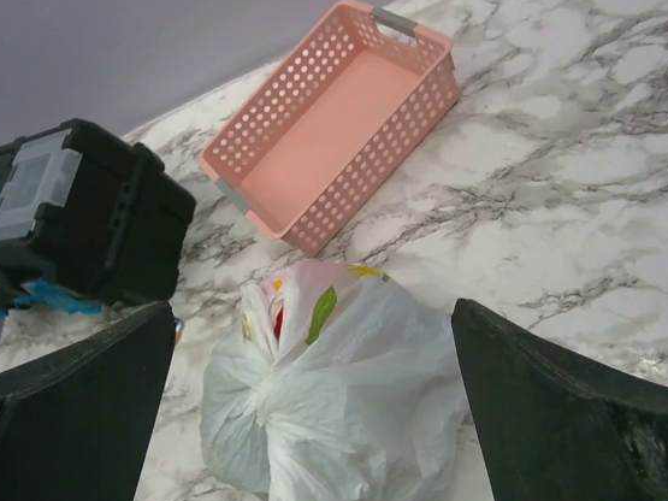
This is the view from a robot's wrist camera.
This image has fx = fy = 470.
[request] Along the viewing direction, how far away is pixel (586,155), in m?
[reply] 0.478
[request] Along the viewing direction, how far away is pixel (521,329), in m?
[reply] 0.117
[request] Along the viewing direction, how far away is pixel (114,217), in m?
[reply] 0.581
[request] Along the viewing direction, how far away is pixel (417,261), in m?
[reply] 0.518
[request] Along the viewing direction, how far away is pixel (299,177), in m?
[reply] 0.644
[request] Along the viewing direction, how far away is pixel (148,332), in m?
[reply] 0.129
